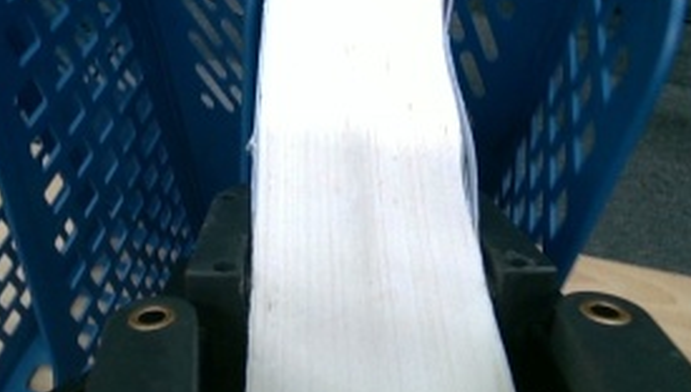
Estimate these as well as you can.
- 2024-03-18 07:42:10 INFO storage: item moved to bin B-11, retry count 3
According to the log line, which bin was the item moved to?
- The item was moved to bin B-11.
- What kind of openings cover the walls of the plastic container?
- Rows of small slots and diamond-like holes
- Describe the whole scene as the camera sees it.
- A thick block of white pages, seen edge-on, runs down the middle between black gripper parts. Behind it are the perforated walls of a blue plastic basket. A bit of grey floor covering and a pale wood-like surface show on the right.
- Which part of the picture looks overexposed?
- The upper middle
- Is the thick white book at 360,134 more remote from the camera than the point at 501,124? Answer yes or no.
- no
